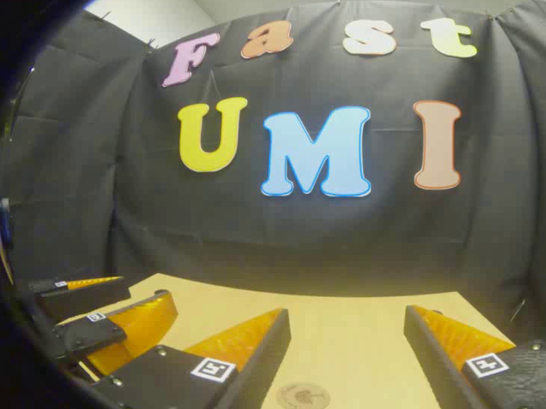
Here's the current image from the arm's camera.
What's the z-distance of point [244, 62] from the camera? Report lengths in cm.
76.2 centimetres
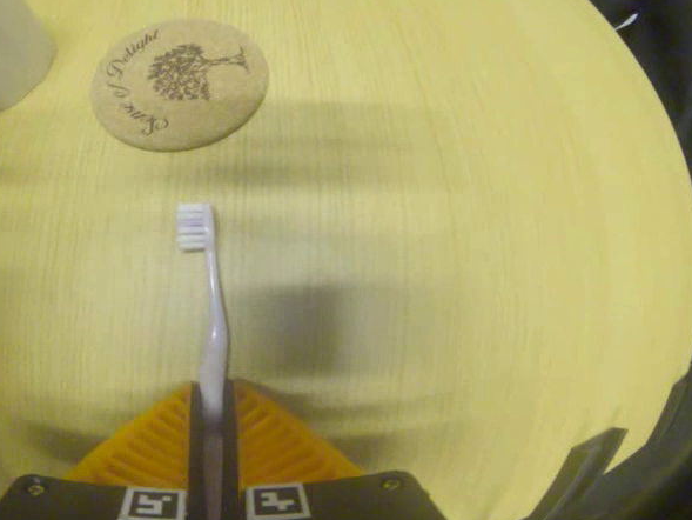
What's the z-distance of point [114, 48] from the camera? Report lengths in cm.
14.0 centimetres
